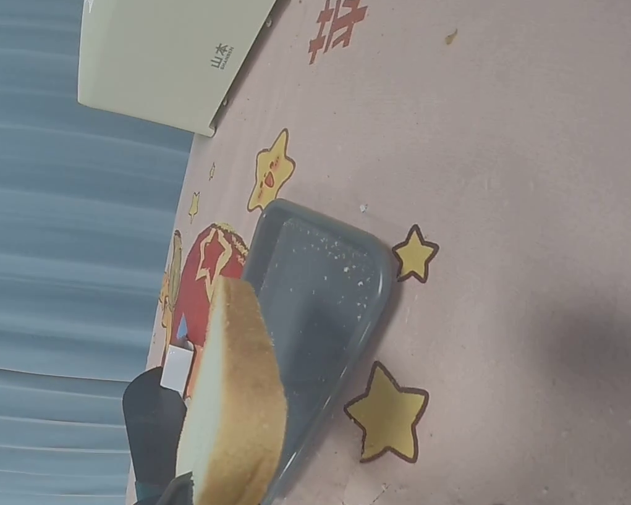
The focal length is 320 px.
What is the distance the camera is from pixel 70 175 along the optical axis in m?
0.72

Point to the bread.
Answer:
(230, 411)

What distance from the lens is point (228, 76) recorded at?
286 mm

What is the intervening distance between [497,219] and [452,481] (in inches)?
3.01

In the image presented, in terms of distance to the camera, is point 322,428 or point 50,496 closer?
point 322,428

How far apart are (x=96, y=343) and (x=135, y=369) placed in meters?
0.17

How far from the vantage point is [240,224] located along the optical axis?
0.810 feet

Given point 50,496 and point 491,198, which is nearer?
point 491,198

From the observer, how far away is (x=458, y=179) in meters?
0.11

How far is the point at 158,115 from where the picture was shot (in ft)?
1.01

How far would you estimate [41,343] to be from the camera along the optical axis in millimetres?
782

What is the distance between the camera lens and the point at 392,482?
0.316 ft

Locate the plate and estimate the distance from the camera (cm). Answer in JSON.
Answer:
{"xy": [321, 308], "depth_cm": 14.4}

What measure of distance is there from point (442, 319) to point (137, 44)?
30.3cm

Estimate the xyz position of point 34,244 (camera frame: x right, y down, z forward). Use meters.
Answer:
(-0.790, -0.059, 0.698)

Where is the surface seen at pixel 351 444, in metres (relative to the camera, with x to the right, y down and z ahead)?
(0.018, 0.073, 0.115)

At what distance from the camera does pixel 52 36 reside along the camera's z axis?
0.60 metres

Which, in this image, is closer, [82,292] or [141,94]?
[141,94]

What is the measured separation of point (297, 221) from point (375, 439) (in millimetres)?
111
